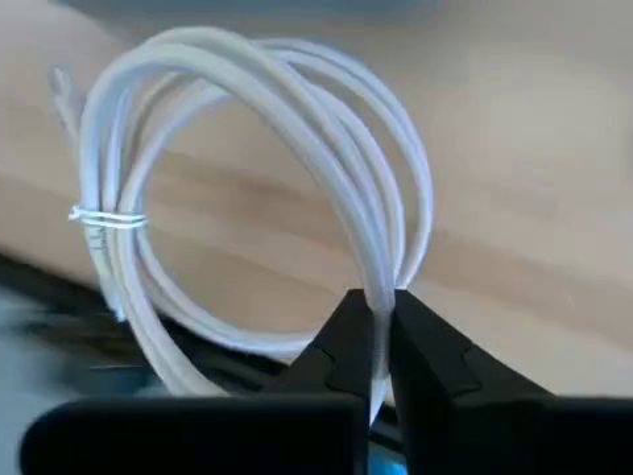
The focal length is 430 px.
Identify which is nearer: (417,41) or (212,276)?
(417,41)

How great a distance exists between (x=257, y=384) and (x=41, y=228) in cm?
16.7

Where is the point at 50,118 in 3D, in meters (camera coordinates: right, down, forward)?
(-0.158, -0.071, 0.263)

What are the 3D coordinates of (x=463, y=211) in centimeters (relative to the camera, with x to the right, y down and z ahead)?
(7.0, -1.2, 20.0)

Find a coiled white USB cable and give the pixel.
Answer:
(251, 79)

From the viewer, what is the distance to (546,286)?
193 millimetres

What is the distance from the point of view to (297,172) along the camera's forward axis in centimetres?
22.2

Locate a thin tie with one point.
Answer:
(99, 217)

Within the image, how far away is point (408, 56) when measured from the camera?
0.201 m

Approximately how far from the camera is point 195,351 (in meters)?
0.246

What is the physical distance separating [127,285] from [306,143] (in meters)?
0.076

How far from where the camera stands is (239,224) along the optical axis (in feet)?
0.767

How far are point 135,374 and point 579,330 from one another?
233 mm

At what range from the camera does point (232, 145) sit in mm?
231

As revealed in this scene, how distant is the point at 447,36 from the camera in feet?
0.640

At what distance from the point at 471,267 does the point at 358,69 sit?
0.359ft

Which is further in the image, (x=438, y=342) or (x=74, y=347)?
(x=74, y=347)

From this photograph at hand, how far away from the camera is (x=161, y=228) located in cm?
24.8

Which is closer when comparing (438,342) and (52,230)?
(438,342)
